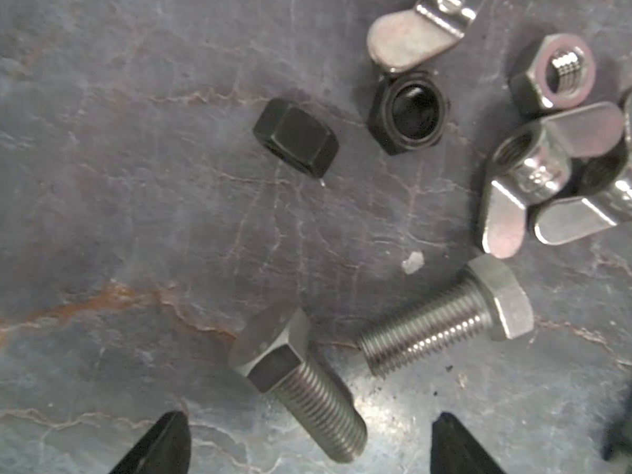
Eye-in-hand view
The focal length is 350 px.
Shifting my gaze from the shiny silver hex-head screw at (486, 303) to the black hex nut at (290, 130) in this shot, do my eyes move left or right?
a) right b) left
b)
If the gripper moved left, as seen from its wrist camera, would that carry it toward the shiny silver hex-head screw at (486, 303)?
a) no b) yes
a)
A scanner reads this picture one horizontal line at a time, beginning with the bottom line. Which of the black hex nut at (290, 130) or the shiny silver hex-head screw at (486, 303) does it reach first?
a) the black hex nut b) the shiny silver hex-head screw
b)
In pixel coordinates with the origin at the top-left and y increasing downward, which has the smaller y value: the shiny silver hex-head screw at (486, 303) or the black hex nut at (290, 130)?
a) the black hex nut b) the shiny silver hex-head screw
a)
